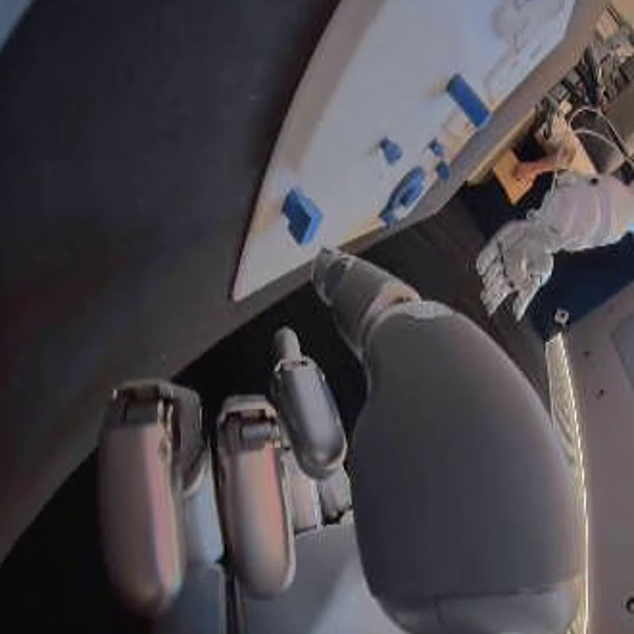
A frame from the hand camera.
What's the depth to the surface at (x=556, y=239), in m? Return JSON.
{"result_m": 0.30}
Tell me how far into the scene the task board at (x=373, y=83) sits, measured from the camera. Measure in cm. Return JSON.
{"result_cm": 12}
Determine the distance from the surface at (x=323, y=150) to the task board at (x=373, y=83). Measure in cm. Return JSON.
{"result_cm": 4}
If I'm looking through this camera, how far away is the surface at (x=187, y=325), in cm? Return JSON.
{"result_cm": 20}
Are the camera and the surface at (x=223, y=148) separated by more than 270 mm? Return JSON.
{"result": false}
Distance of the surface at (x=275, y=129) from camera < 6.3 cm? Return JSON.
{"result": false}
